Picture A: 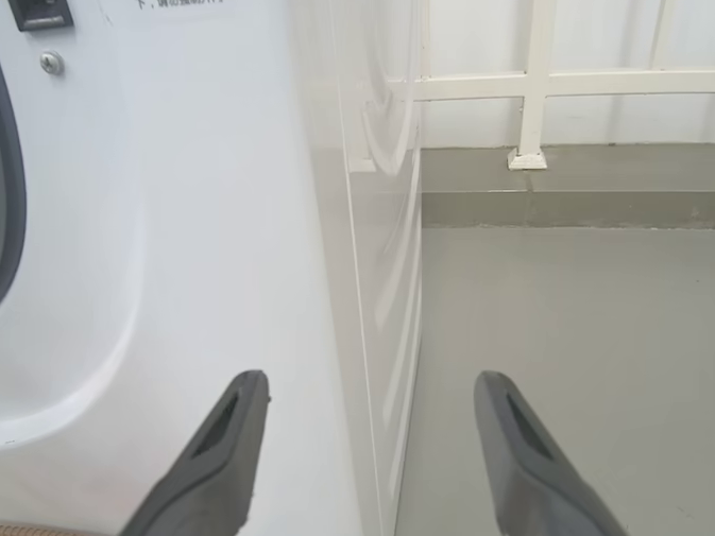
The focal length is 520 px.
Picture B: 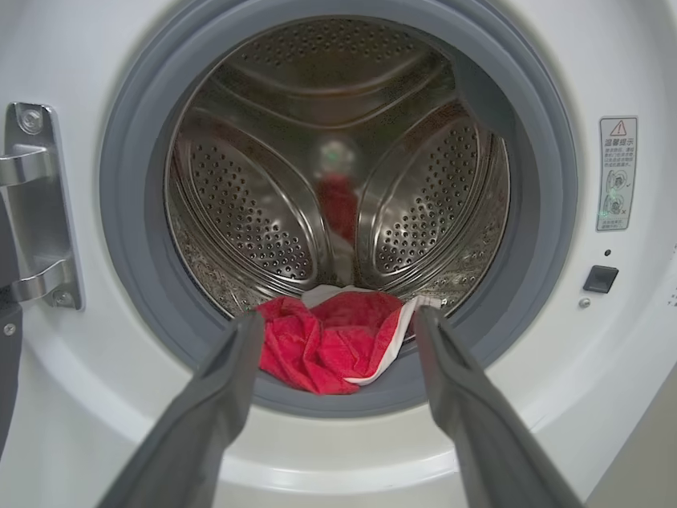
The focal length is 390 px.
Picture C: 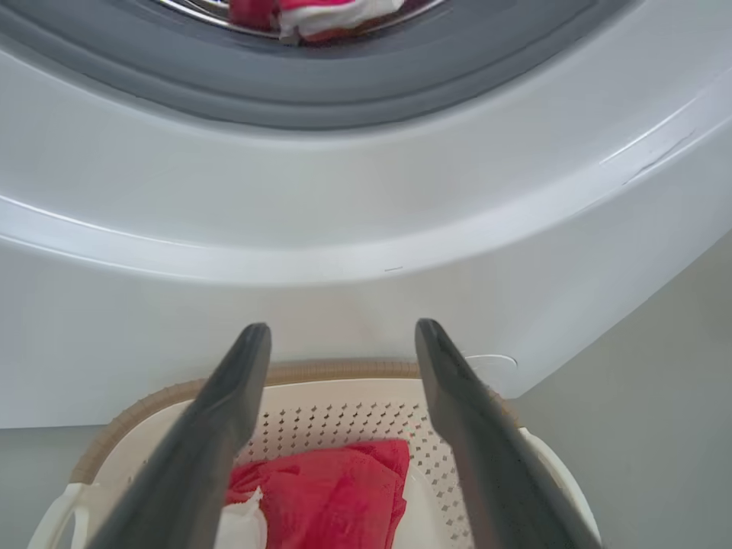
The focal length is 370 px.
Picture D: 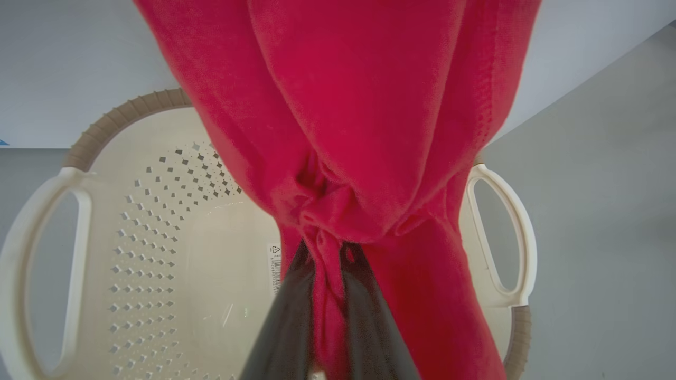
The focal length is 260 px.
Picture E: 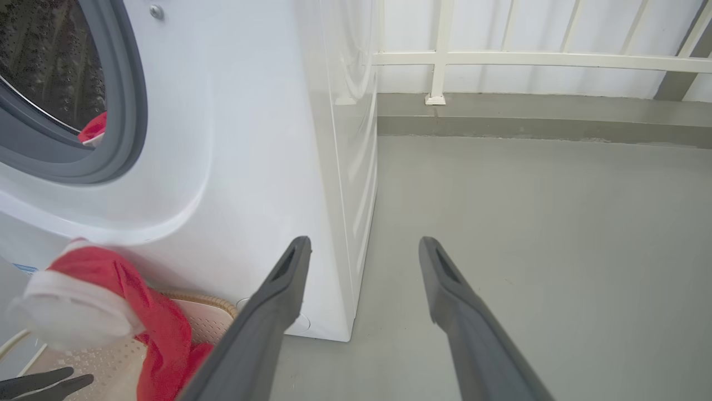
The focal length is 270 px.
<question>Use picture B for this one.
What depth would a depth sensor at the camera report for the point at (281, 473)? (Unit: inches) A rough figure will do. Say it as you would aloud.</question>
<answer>Fourteen inches</answer>
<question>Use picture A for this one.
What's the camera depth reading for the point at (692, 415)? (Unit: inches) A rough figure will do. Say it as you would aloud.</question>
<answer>Twenty-four inches</answer>
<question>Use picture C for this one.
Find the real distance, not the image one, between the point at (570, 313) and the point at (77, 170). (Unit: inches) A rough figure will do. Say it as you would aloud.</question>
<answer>Fourteen inches</answer>
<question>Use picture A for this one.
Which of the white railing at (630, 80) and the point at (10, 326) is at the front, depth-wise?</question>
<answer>The point at (10, 326)</answer>
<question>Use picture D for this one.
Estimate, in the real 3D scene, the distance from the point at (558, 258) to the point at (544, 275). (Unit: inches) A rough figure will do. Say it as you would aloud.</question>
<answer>Two inches</answer>
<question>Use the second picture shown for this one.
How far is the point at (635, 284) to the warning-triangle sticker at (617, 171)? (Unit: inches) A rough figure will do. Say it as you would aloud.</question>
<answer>Four inches</answer>
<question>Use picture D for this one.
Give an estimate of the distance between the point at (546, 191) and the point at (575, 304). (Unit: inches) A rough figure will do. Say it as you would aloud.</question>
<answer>Eight inches</answer>
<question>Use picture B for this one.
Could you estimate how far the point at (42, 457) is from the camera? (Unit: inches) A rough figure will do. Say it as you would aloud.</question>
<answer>Thirteen inches</answer>
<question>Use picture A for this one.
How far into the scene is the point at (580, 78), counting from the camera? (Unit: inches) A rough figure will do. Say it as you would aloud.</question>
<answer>Forty-two inches</answer>
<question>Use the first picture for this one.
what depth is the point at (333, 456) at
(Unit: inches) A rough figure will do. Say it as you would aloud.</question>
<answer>Eleven inches</answer>
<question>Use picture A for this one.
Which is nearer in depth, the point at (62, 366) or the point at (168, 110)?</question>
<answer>The point at (168, 110)</answer>
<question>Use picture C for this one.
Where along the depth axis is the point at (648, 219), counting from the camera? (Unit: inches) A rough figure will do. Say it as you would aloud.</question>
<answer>Nine inches</answer>
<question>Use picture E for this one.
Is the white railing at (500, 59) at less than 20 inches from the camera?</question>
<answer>No</answer>
